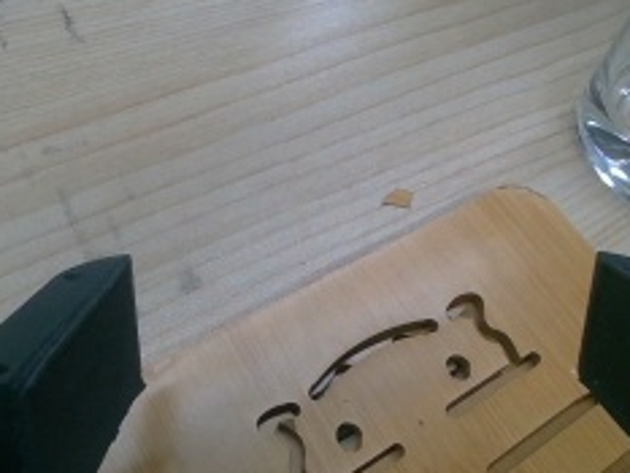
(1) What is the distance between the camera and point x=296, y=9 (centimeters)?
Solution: 20.6 cm.
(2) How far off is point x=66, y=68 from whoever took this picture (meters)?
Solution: 0.179 m.
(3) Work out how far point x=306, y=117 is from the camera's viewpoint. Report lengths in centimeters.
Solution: 18.2 cm.
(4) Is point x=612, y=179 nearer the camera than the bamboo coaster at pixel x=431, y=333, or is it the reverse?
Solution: The bamboo coaster at pixel x=431, y=333.
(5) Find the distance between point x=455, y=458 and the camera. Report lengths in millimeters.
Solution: 129 mm.
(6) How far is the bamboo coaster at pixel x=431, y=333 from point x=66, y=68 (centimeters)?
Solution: 13.4 cm.
